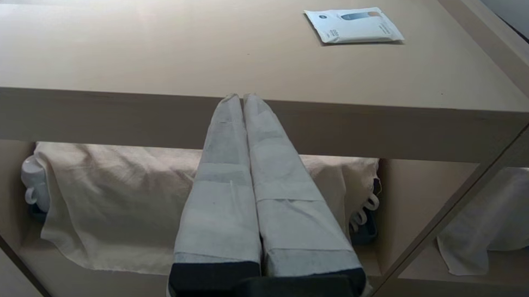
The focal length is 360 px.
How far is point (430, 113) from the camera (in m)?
0.417
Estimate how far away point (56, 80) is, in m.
0.432
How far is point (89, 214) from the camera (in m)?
0.780
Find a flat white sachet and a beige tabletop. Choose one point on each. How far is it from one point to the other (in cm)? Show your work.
Flat white sachet: at (353, 25), depth ≈ 53.3 cm
Beige tabletop: at (135, 51), depth ≈ 48.1 cm
Difference across the image ≈ 32.0 cm
Depth difference = 53.3 − 48.1 = 5.2 cm
Straight-line distance = √(difference across the image² + depth difference²) = √(32.0² + 5.2²) = 32.4 cm
